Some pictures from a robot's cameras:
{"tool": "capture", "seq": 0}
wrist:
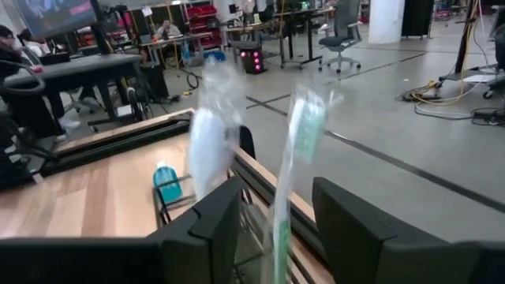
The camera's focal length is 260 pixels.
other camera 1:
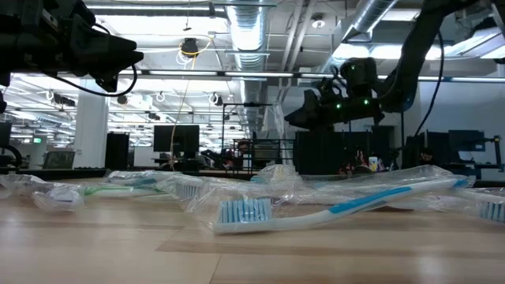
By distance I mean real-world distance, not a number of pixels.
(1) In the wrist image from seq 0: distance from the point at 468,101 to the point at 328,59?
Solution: 2.62 m
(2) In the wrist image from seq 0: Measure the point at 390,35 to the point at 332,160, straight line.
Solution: 4.42 m
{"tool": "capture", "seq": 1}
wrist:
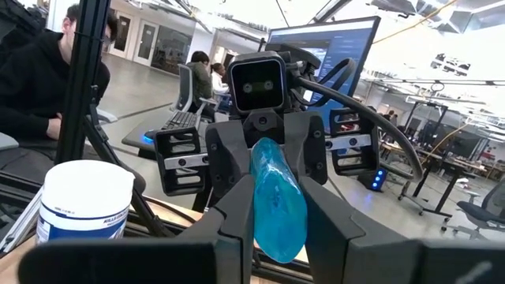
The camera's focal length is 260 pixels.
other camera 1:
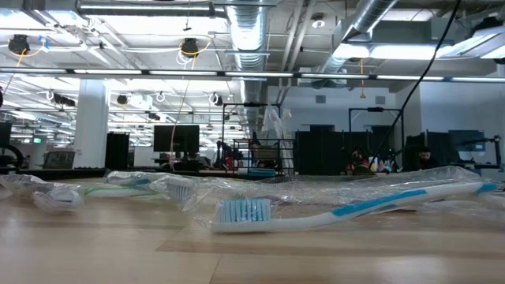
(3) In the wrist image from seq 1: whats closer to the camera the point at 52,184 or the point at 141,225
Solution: the point at 52,184
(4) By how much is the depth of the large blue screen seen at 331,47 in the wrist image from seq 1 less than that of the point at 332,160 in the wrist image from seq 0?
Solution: 1.05 m
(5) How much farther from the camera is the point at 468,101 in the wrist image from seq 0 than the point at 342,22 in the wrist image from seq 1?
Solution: 1.62 m
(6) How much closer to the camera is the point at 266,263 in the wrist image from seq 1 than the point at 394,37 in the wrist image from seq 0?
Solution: 4.47 m
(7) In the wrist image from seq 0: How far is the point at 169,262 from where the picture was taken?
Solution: 0.04 m
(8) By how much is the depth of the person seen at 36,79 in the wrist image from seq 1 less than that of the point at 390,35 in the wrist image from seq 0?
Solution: 4.14 m
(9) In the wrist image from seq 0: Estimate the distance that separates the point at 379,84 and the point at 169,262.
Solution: 3.77 m
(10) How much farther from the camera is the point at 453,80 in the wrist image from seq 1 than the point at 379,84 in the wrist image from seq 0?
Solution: 1.25 m
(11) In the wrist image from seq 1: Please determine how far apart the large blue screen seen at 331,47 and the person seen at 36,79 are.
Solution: 1.07 m
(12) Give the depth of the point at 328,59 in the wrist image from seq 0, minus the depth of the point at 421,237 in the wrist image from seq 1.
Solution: 1.39 m
